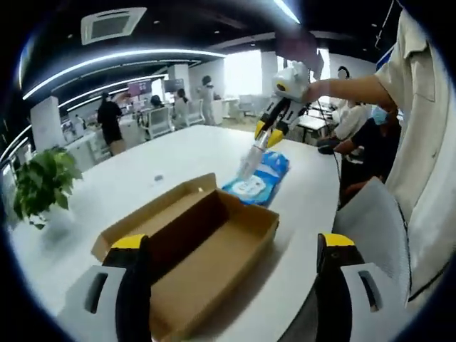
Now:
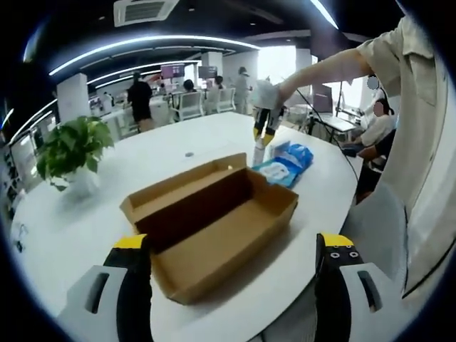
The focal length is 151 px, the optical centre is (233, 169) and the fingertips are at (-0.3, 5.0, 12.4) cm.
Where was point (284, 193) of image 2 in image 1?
[263, 213]
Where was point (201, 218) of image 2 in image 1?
[178, 250]
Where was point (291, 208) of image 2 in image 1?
[273, 228]
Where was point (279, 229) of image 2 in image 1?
[264, 252]
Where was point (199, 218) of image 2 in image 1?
[175, 251]
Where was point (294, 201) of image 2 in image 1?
[275, 221]
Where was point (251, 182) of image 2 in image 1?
[224, 204]
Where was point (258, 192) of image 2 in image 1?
[234, 213]
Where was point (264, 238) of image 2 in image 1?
[251, 263]
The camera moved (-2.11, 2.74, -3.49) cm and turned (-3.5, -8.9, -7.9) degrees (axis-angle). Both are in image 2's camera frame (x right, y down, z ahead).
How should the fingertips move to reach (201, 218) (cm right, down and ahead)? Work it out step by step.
In image 1: (178, 250)
Lens distortion: too large to triangulate
Estimated depth: about 32.7 cm
Right of the camera: about -7.2 cm
Down from the camera: about 11.1 cm
Offset = (right, down, depth) - fingertips = (-7.2, 11.1, 32.7) - (-0.3, 5.0, 12.4) = (-6.9, 6.1, 20.3) cm
Is that point where the fingertips would close? no
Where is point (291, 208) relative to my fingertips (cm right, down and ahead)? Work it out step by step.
In image 1: (273, 228)
Lens distortion: too large to triangulate
Estimated depth: about 27.6 cm
Right of the camera: about 11.5 cm
Down from the camera: about 7.6 cm
Offset = (right, down, depth) - fingertips = (11.5, 7.6, 27.6) - (-0.3, 5.0, 12.4) = (11.8, 2.6, 15.2) cm
Is that point where the fingertips would close? no
